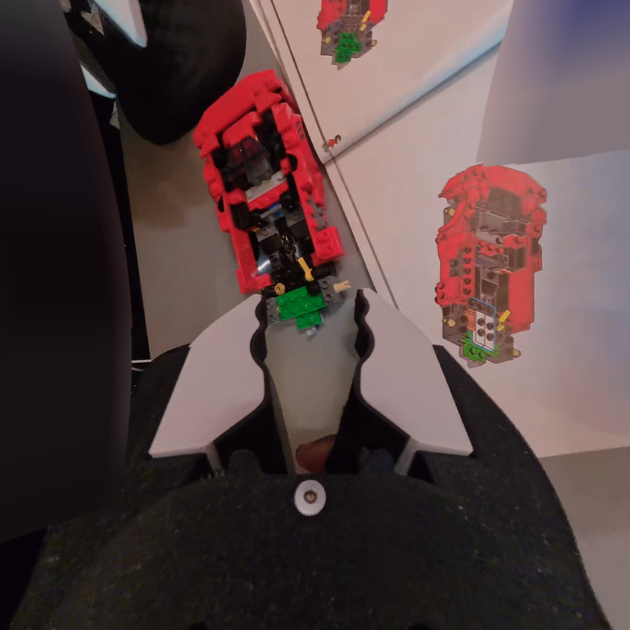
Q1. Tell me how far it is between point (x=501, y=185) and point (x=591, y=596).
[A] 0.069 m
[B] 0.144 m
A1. [B] 0.144 m

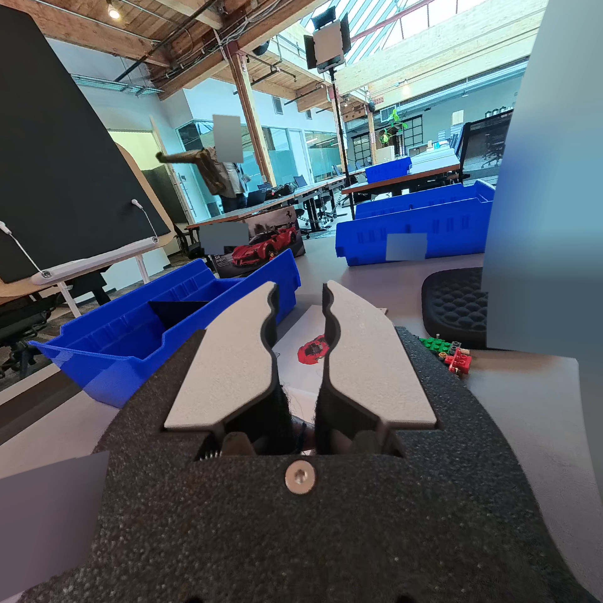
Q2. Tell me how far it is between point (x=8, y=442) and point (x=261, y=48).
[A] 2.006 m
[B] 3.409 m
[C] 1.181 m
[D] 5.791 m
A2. [D] 5.791 m

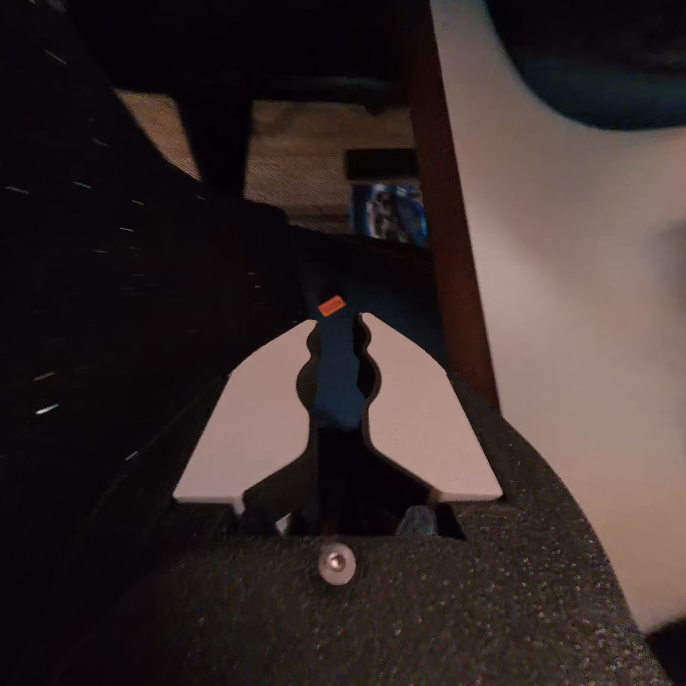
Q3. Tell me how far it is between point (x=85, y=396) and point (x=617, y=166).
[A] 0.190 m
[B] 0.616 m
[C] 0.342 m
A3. [A] 0.190 m

